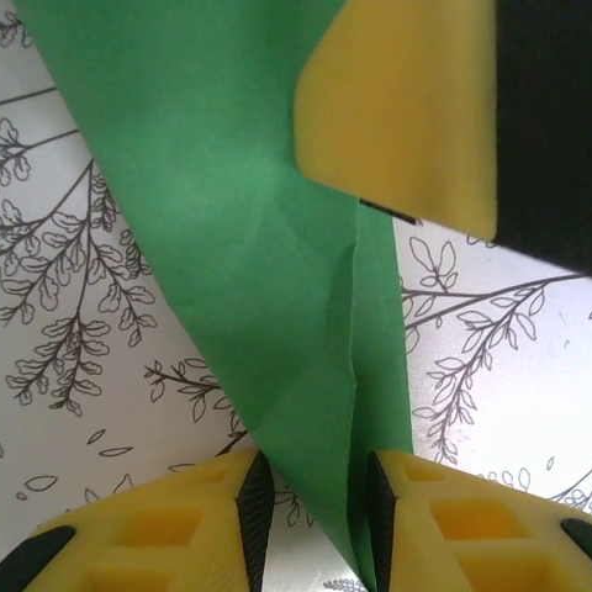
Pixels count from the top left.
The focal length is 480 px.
Input: Determine the lateral and vertical displacement of the end effector required to align it with the green paper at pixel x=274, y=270 in the gripper's frame.
Output: 0.008 meters left, 0.038 meters up
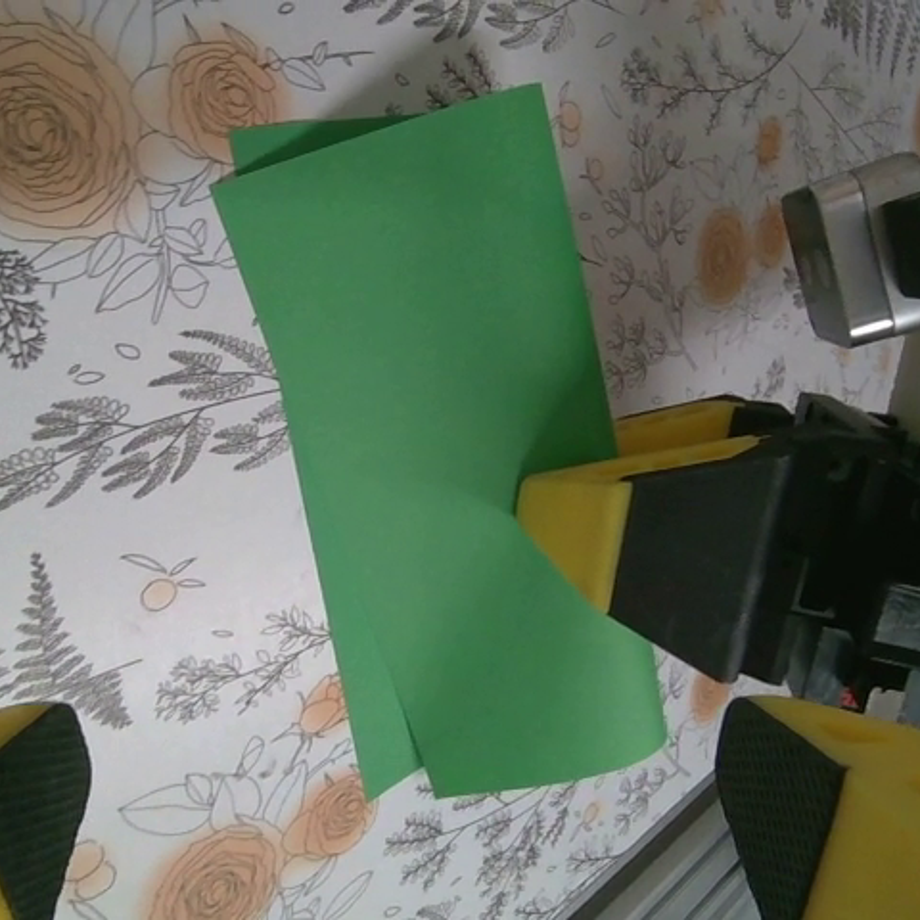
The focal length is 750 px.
Input: Determine the lateral and vertical displacement of the end effector required to align it with the green sheet at pixel x=407, y=250 in the gripper's frame.
Output: 0.003 meters right, 0.037 meters up
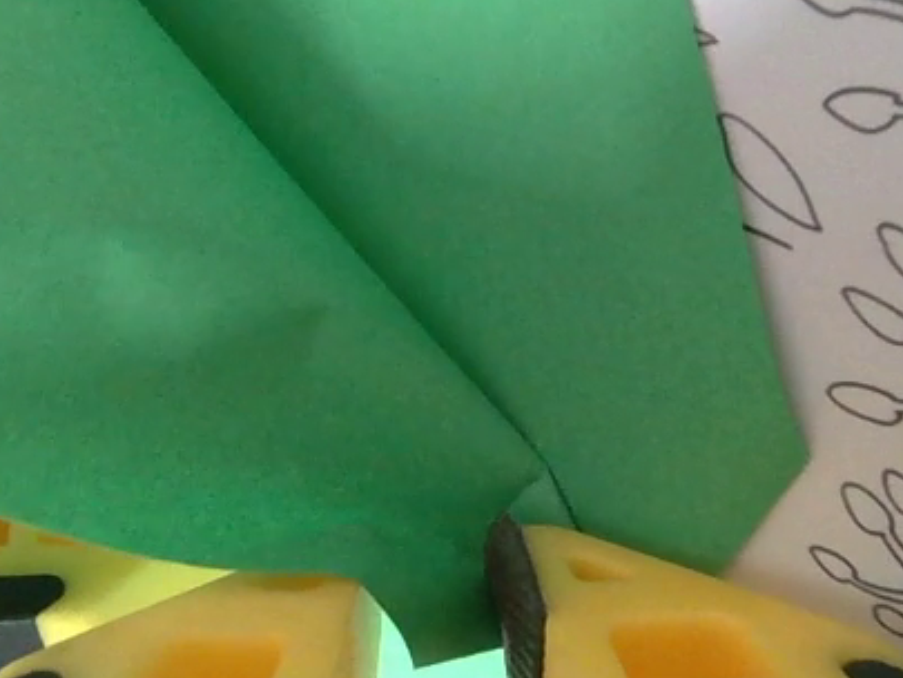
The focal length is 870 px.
Input: Determine the lateral and vertical displacement of the end effector required to align it with the bright-green paper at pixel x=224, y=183 in the gripper's frame.
Output: 0.021 meters left, 0.042 meters up
